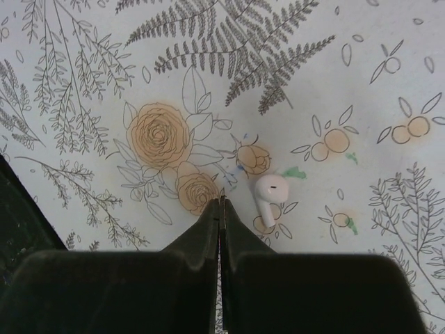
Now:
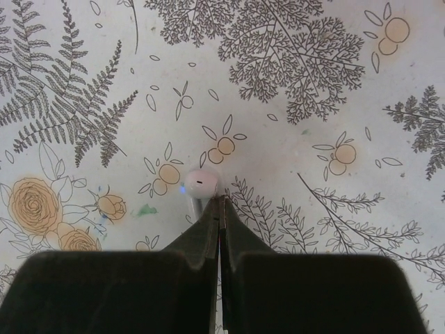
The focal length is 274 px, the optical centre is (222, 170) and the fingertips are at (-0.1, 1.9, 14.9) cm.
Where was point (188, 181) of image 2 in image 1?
[356, 154]
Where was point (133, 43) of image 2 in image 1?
out of view
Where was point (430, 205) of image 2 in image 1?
out of view
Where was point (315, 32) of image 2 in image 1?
out of view
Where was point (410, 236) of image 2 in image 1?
out of view
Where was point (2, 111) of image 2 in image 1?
[153, 20]
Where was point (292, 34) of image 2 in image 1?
out of view
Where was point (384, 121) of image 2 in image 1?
out of view
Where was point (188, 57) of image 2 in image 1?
[416, 11]
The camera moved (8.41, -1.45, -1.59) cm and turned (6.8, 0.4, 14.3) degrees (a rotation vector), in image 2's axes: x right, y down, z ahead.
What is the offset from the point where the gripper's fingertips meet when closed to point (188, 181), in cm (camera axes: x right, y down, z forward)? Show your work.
In image 1: (356, 154)
Lens distortion: small
With the camera's turn undone = (356, 154) rotated by (-6.8, -0.4, -14.3) degrees = (349, 154)
Shift in x = 349 - 188 = 161 px
Pixels from centre = 349 - 222 = 127 px
Depth = (focal length · move right - pixels from centre · move ahead) / shift = (274 · 8.41 - 127 · (-1.59)) / 161 = (2304.34 - (-201.93)) / 161 = 2506.27 / 161 = 15.6 cm
Right of the camera = (x - centre x) · depth / focal length = (188 - 222) · 15.6 / 274 = -1.9 cm
Down from the camera = (y - centre y) · depth / focal length = (181 - 170) · 15.6 / 274 = 0.6 cm
Offset = (right, down, depth) - fingertips = (-1.9, 0.6, 15.6) - (-0.1, 1.9, 14.9) = (-1.8, -1.3, 0.7) cm
Is that point where the fingertips would close? maybe
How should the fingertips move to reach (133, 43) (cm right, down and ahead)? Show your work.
In image 1: out of view, so can't triangulate
Depth by eye ≈ 14.7 cm
Right of the camera = (x - centre x) · depth / focal length = (133 - 222) · 14.7 / 274 = -4.8 cm
Down from the camera = (y - centre y) · depth / focal length = (43 - 170) · 14.7 / 274 = -6.8 cm
Offset = (right, down, depth) - fingertips = (-4.8, -6.8, 14.7) - (-0.1, 1.9, 14.9) = (-4.7, -8.7, -0.2) cm
Is that point where the fingertips would close? no
